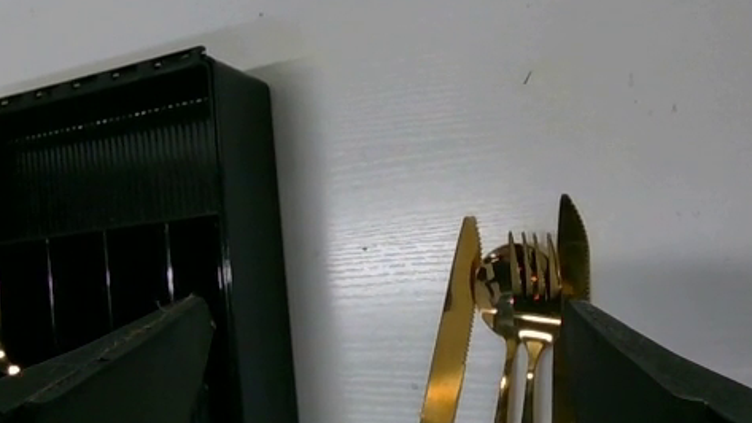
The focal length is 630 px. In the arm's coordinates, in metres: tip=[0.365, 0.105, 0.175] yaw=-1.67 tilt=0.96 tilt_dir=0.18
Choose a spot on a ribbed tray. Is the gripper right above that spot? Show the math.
Ribbed tray: at (263, 334)
Spot straight below the gripper: (510, 287)
Offset right in the picture ≈ -0.120 m
Offset up in the picture ≈ -0.026 m
Picture right, in the arm's axes = (cos(yaw), sin(yaw)) = (cos(-1.67), sin(-1.67)) = (-0.099, -0.995)
Picture up, in the arm's axes = (-sin(yaw), cos(yaw)) = (0.995, -0.099)
Move = offset right * picture right + offset up * picture up = -0.120 * (-0.099, -0.995) + (-0.026) * (0.995, -0.099) = (-0.014, 0.122) m
New position = tip + move = (0.365, 0.105) + (-0.014, 0.122) = (0.351, 0.227) m
Distance to move = sqrt((-0.014)^2 + 0.122^2) = 0.123 m
Lined up (within 0.02 m)? 0.123 >= 0.02, so no
